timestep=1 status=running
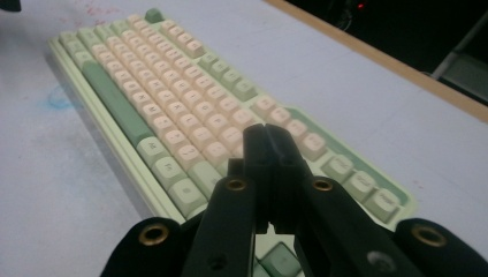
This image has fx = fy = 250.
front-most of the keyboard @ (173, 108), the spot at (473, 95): The keyboard @ (173, 108)
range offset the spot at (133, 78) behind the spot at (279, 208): 16 cm
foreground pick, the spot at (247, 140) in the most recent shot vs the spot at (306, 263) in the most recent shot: The spot at (306, 263) in the most recent shot
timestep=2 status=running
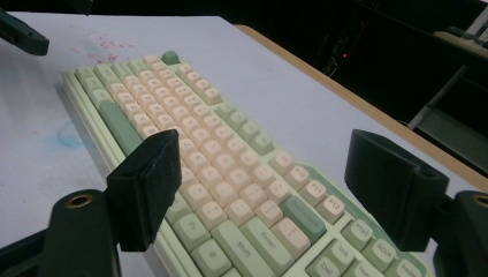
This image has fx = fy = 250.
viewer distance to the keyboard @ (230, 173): 21 cm
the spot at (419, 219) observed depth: 7 cm
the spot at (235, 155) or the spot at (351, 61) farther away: The spot at (351, 61)
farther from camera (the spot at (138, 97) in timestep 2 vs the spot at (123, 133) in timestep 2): The spot at (138, 97) in timestep 2
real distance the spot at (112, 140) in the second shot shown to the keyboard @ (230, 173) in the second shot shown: 11 cm
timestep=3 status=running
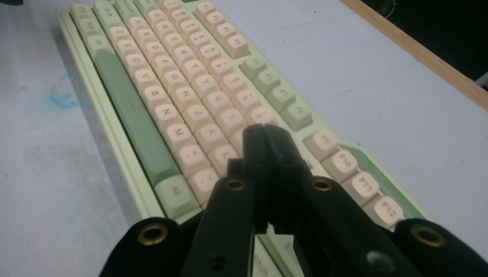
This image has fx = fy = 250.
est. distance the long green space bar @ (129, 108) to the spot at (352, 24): 34 cm
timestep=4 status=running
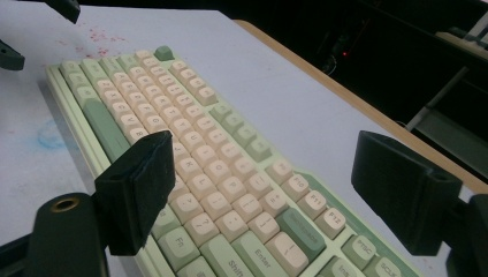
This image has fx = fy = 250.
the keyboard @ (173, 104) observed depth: 25 cm
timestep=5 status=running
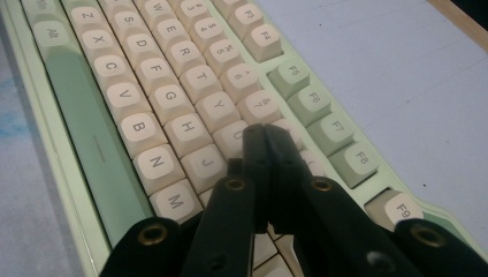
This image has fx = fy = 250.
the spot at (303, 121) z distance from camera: 13 cm
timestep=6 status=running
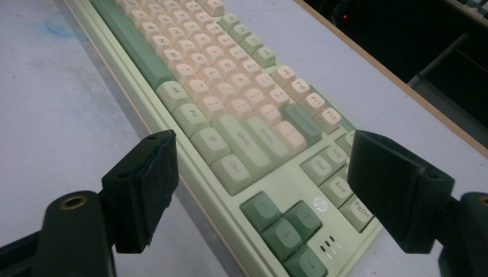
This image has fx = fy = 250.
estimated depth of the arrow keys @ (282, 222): 14 cm
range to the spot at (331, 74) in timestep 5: 20 cm
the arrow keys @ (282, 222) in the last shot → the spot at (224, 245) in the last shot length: 4 cm
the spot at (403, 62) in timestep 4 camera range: 150 cm
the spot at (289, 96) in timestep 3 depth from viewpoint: 19 cm
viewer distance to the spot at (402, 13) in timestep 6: 148 cm
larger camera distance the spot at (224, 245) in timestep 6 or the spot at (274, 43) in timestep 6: The spot at (274, 43) in timestep 6
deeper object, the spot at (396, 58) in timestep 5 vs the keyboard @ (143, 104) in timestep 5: The spot at (396, 58) in timestep 5
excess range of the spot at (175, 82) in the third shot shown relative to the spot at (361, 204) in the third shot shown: 3 cm
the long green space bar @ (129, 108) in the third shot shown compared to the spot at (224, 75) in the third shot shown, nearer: The long green space bar @ (129, 108) in the third shot shown
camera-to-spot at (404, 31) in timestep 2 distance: 101 cm
